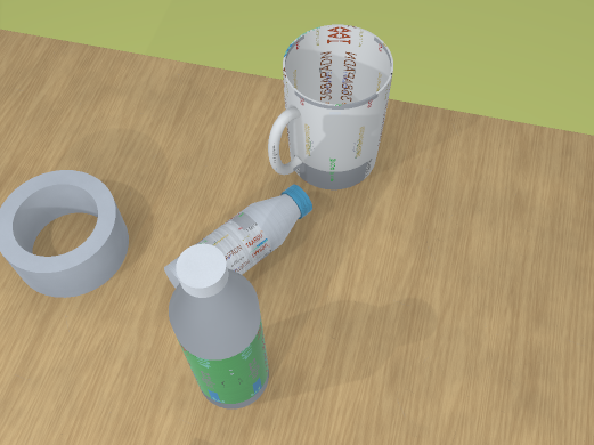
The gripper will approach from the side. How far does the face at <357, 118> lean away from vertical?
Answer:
1°
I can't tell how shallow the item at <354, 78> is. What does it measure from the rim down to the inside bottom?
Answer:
0.121 m
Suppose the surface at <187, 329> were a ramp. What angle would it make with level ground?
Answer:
66°
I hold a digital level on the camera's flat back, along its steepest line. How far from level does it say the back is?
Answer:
32°
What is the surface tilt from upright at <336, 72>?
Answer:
1°
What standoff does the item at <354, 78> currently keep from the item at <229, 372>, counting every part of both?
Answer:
0.150 m
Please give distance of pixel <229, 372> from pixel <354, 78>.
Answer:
0.319 m
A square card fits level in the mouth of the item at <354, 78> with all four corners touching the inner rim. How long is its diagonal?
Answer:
0.090 m
